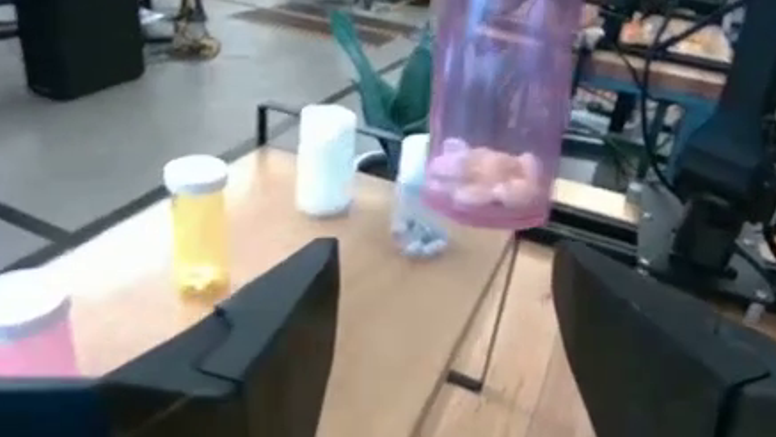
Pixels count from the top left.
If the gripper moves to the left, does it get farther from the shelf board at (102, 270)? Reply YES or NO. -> NO
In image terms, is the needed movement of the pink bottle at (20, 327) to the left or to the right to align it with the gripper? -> right
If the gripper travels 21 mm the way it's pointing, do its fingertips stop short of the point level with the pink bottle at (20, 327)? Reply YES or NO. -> YES
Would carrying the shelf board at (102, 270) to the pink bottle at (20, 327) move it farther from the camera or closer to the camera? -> closer
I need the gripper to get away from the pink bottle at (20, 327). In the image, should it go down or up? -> up
